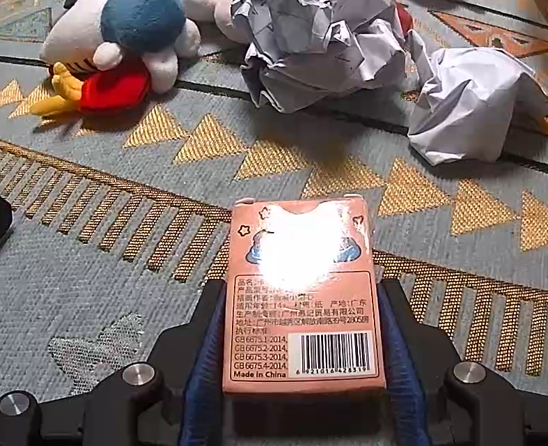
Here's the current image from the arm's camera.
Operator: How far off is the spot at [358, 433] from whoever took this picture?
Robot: Looks like 10.7 cm.
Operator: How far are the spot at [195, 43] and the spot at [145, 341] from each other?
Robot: About 13.9 cm.
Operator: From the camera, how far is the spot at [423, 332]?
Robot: Roughly 9.1 cm.
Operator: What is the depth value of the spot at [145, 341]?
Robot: It's about 12.5 cm away.
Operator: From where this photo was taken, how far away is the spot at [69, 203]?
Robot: The camera is 15.6 cm from the spot at [69, 203].
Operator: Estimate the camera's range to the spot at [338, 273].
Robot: That's 11.1 cm.
